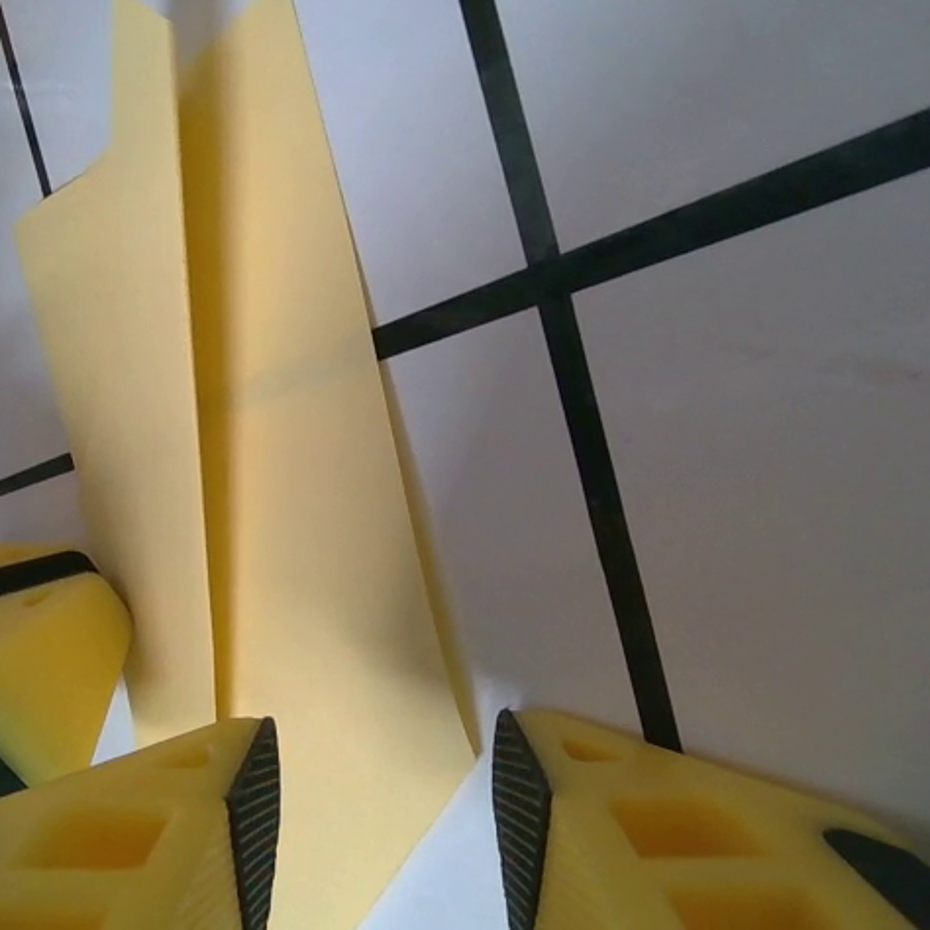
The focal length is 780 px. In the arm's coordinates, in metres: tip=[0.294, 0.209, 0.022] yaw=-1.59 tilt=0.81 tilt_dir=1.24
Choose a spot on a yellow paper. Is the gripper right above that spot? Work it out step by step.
Yellow paper: at (320, 591)
Going straight down, the gripper lands at: (450, 715)
Gap right in the image: about -0.023 m
Gap up in the image: about 0.011 m
Image right, in the arm's axes = (cos(yaw), sin(yaw)) = (cos(-1.59), sin(-1.59)) = (-0.019, -1.000)
Image up, in the arm's axes = (-sin(yaw), cos(yaw)) = (1.000, -0.019)
Move = gap right * image right + gap up * image up = -0.023 * (-0.019, -1.000) + 0.011 * (1.000, -0.019) = (0.011, 0.023) m
New position = tip + move = (0.294, 0.209) + (0.011, 0.023) = (0.305, 0.232) m
Length of the move = sqrt(0.011^2 + 0.023^2) = 0.025 m
Lined up (within 0.02 m)? 0.025 >= 0.02, so no
